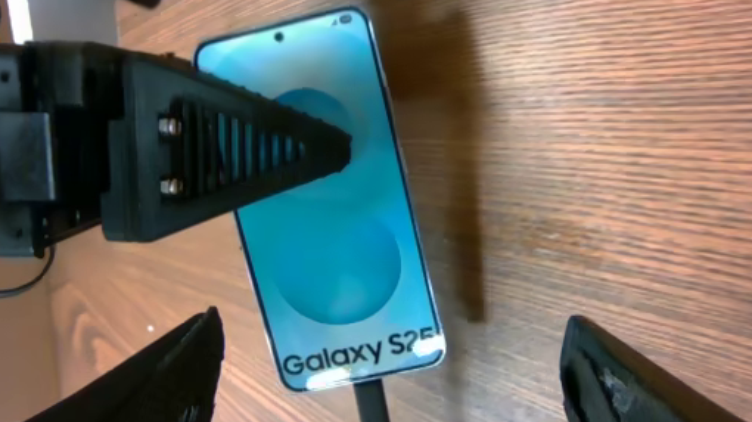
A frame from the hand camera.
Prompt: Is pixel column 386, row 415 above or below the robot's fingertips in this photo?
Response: In the photo, pixel column 386, row 415 is below the robot's fingertips.

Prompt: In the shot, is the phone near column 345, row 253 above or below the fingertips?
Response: The phone near column 345, row 253 appears above the fingertips in the shot.

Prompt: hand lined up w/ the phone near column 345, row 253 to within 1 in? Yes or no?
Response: no

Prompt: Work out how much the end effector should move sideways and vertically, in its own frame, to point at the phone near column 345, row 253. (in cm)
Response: It's 1.9 cm to the left and 4.0 cm down.

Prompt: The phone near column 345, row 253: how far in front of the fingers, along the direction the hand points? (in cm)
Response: Around 8.4 cm to go.

